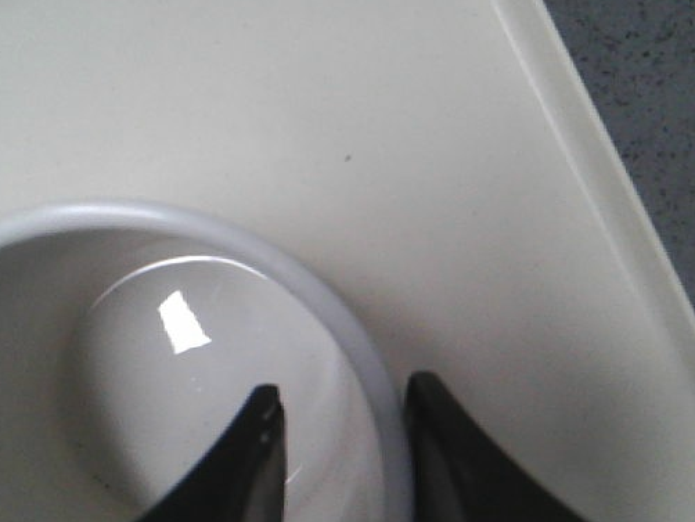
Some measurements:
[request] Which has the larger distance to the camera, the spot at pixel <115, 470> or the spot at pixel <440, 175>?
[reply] The spot at pixel <440, 175>.
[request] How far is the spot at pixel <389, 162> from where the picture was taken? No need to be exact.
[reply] 206mm.
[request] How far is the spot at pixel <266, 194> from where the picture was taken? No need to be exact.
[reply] 200mm.
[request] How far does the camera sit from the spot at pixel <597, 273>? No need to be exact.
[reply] 214mm.
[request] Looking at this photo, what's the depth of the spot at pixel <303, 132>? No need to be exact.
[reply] 202mm.
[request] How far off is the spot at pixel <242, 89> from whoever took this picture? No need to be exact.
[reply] 200mm.
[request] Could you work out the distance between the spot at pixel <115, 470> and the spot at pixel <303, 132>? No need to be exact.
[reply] 107mm.
